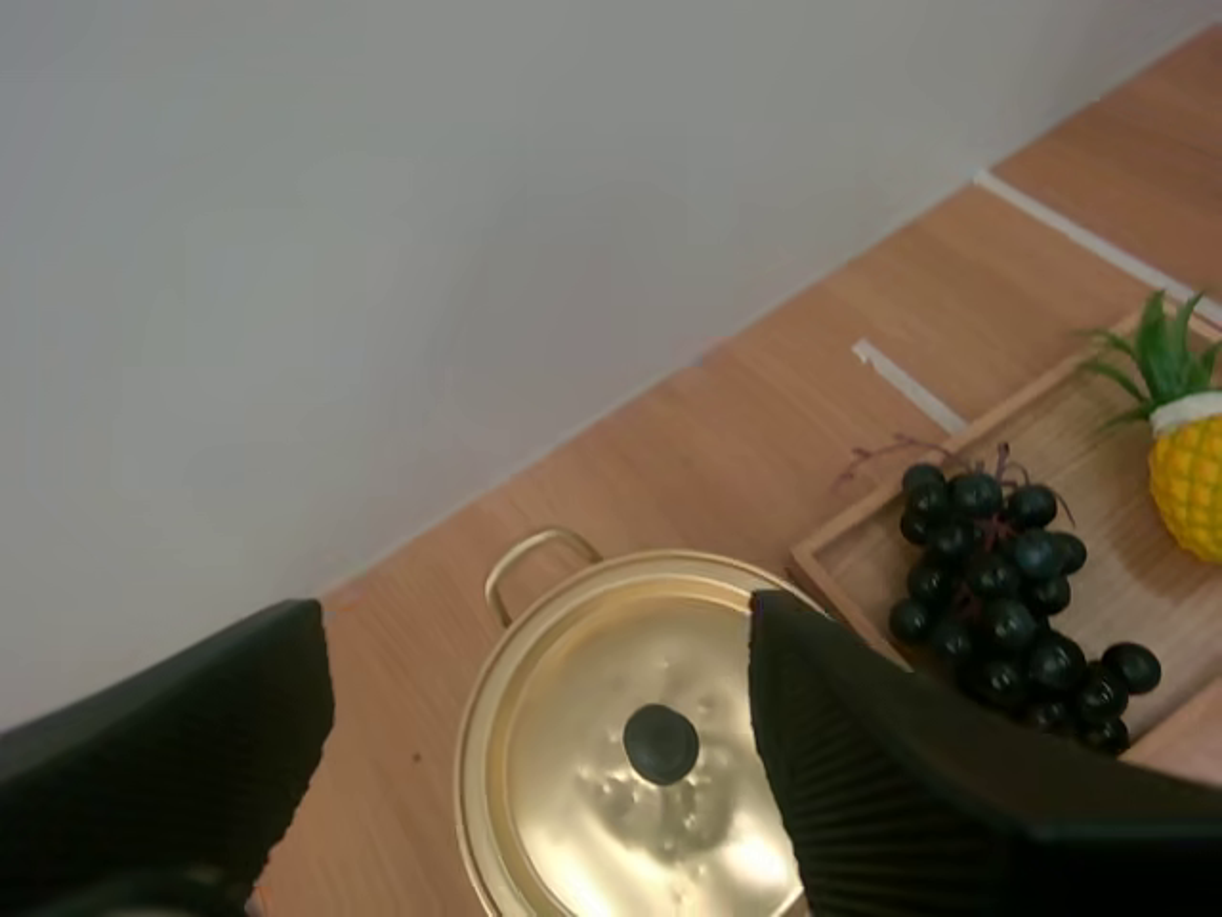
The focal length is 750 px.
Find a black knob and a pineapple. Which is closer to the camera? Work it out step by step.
Black knob: at (659, 736), depth ≈ 26.7 cm
Pineapple: at (1180, 405), depth ≈ 34.3 cm
Comparison: 26.7 < 34.3
Closer: black knob
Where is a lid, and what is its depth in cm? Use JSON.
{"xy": [613, 788], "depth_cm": 28.8}
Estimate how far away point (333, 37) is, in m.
0.238
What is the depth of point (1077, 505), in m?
0.377
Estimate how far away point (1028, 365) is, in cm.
43.4
